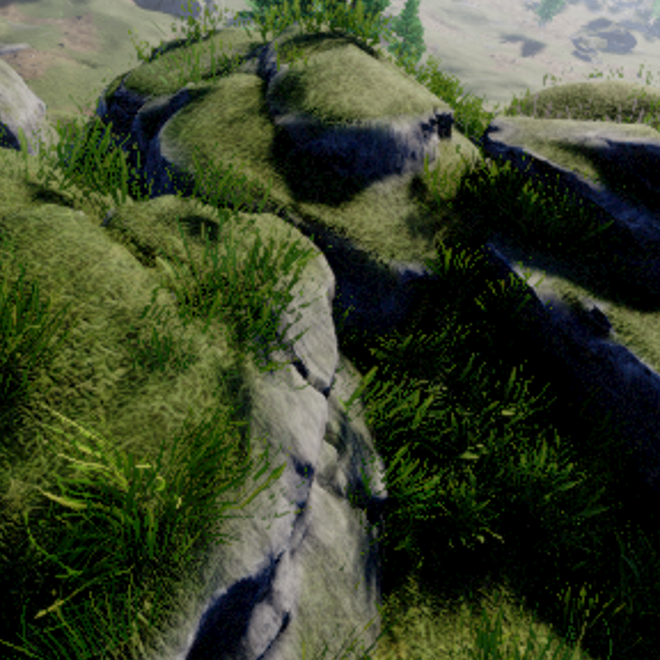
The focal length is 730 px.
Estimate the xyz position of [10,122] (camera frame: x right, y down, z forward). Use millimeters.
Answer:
(-8985, -5911, 20224)

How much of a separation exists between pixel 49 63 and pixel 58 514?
2646 inches

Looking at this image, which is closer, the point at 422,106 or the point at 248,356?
the point at 248,356

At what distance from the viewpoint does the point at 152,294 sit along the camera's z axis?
5.06 meters

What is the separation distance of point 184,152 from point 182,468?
5.02 metres

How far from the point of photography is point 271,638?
4698 millimetres

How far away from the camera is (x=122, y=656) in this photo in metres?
3.42

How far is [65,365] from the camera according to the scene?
444 cm

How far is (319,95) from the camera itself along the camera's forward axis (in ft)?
28.2

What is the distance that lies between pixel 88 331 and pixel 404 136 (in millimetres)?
5365

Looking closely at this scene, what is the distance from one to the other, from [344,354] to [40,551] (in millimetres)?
4358

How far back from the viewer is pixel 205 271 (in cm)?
557

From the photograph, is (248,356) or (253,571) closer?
(253,571)

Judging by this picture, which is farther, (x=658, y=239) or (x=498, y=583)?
(x=658, y=239)

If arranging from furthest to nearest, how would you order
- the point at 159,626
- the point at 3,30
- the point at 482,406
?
the point at 3,30
the point at 482,406
the point at 159,626

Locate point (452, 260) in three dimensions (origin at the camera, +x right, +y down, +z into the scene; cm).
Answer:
(143, -85, 847)

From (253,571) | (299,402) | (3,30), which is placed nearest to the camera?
(253,571)

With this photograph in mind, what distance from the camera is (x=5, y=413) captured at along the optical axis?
4.13 m

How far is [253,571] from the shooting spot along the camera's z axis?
435cm

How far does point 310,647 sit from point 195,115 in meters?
6.21

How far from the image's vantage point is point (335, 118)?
8.17m

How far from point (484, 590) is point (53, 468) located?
405 centimetres

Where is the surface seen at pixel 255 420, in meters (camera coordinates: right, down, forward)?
(-0.49, 0.57, 4.91)
